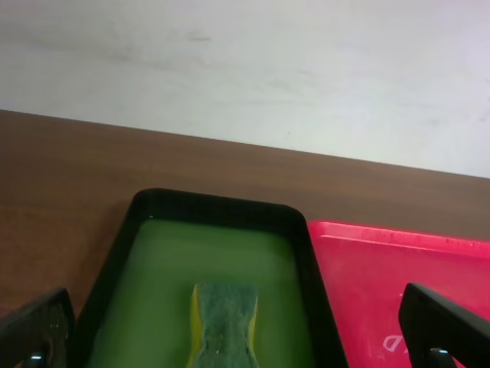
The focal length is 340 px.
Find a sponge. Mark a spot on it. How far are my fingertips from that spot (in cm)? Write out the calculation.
Where the fingertips would meet: pixel (236, 303), depth ~ 9.5 cm
Sponge: pixel (223, 302), depth ~ 26.9 cm
Ahead = object depth - fingertip depth = 26.9 - 9.5 = 17.4 cm
Right of the fingertips ~ -1.2 cm
Down from the fingertips ~ 6.1 cm
Straight-line distance = sqrt(ahead**2 + right**2 + down**2) = sqrt(17.4**2 + (-1.2)**2 + 6.1**2) = 18.5 cm
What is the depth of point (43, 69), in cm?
54.8
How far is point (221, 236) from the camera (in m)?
0.377
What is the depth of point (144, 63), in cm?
54.7
